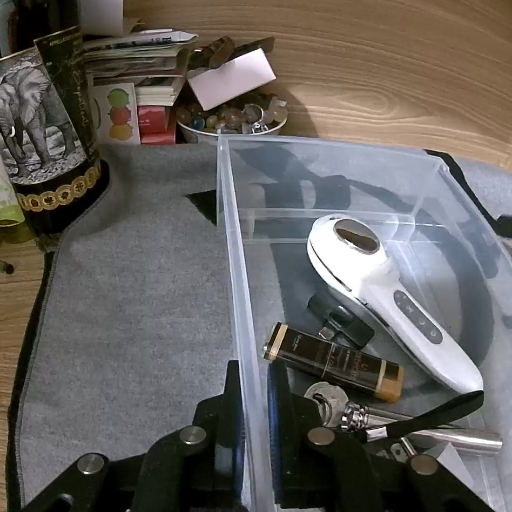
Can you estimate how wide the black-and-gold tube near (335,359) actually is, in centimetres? 2.0 cm
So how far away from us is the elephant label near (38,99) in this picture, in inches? 5.2 in
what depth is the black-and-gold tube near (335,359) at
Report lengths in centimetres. 17.0 cm
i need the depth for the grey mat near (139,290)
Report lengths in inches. 7.9 in
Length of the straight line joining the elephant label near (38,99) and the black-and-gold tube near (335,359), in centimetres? 21.9 cm
